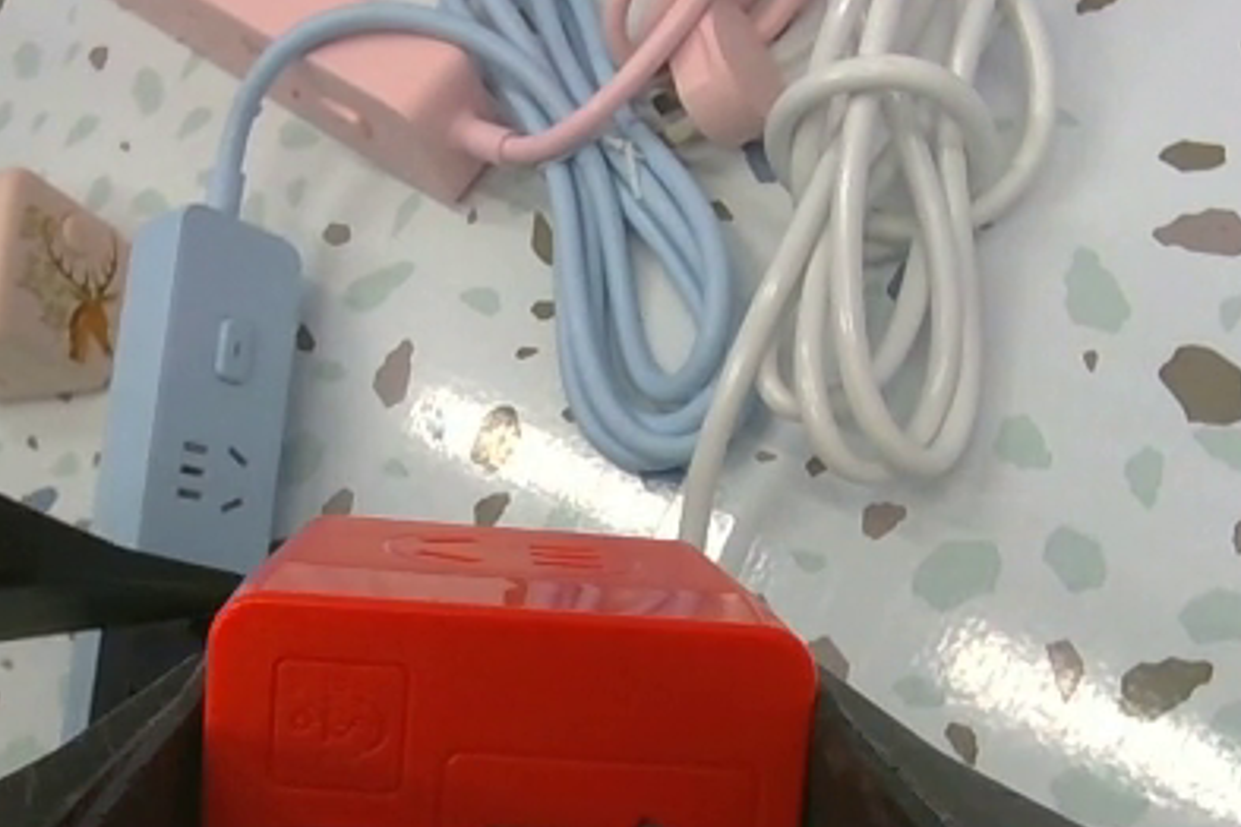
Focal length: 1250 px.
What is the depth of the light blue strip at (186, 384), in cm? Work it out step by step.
True size ≈ 4.9 cm
Endpoints: (114, 374), (286, 399)
Size in the image = sqrt((286 - 114)^2 + (399 - 374)^2) = 174 px
Depth = focal length * true size / size in the image = 1250 * 4.9 / 174 = 35.2 cm
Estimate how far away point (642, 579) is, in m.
0.139
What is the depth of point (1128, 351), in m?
0.291
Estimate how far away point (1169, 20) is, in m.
0.306
